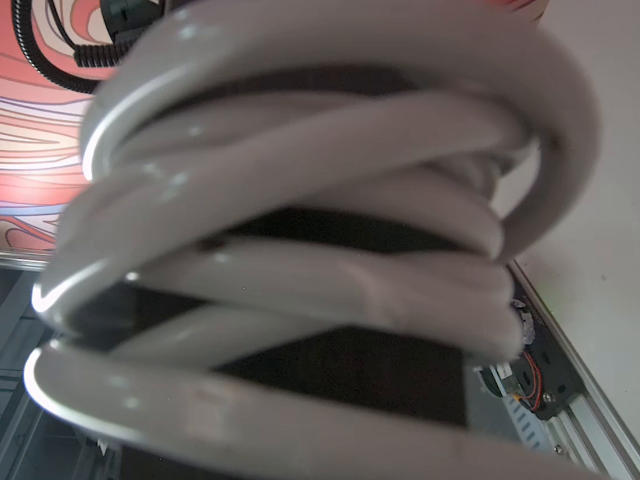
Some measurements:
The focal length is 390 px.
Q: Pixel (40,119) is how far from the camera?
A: Roughly 59.8 centimeters
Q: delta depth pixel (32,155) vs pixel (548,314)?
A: Roughly 14.2 centimeters
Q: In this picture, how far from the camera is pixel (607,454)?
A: Roughly 39.7 centimeters
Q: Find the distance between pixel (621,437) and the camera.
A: Roughly 38.7 centimeters
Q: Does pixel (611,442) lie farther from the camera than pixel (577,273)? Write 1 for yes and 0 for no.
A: 0
